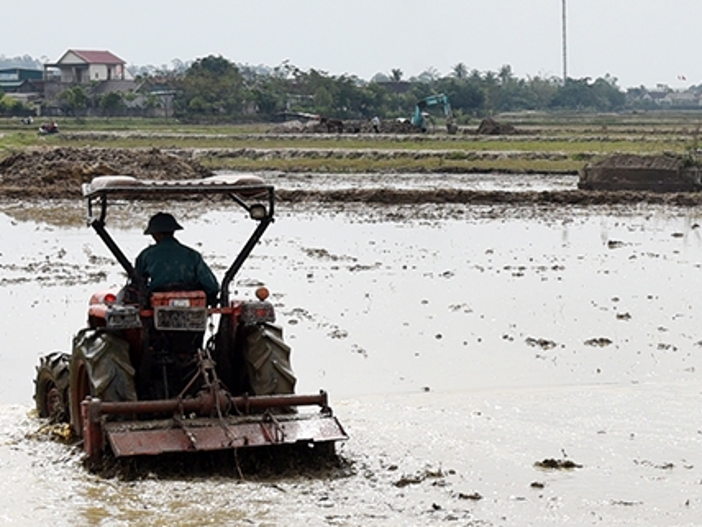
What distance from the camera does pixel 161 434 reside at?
32.3ft

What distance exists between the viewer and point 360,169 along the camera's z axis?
176 ft

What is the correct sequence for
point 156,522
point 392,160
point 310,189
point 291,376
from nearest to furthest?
point 156,522 → point 291,376 → point 310,189 → point 392,160

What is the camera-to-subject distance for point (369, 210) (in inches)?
1441

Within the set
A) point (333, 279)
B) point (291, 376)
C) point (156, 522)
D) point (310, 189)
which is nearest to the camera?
point (156, 522)

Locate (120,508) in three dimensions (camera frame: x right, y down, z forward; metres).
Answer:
(-1.39, 1.48, 9.41)

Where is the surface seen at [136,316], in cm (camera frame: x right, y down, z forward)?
(-145, 35, 1055)

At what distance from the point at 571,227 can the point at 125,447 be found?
2264 cm

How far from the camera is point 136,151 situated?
167ft

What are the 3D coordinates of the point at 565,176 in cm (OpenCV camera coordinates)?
(673, -273, 4906)

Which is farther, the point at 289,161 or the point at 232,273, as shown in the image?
the point at 289,161

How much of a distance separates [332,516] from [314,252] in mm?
17209

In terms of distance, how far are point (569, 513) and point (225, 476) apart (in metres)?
2.23

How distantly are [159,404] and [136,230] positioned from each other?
21057 millimetres

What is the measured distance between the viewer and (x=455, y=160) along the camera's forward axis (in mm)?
56299

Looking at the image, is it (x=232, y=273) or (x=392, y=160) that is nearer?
(x=232, y=273)

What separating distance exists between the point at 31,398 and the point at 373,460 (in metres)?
3.91

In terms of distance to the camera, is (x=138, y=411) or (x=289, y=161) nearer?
(x=138, y=411)

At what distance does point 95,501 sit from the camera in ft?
31.4

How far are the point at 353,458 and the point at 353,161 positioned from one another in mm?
47079

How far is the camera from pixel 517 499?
968 cm

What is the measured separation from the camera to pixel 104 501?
31.4 feet

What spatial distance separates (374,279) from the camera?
21.9 metres
